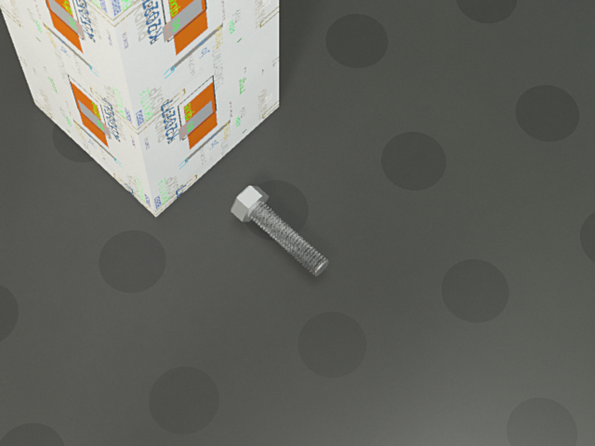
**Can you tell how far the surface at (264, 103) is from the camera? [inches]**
~20.2 inches

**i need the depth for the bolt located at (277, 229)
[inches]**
~19.5 inches

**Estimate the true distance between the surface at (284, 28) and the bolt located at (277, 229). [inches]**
~3.6 inches

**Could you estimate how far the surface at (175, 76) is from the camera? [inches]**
~17.1 inches

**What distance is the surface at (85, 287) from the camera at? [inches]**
~19.5 inches

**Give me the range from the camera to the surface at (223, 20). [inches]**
~17.1 inches

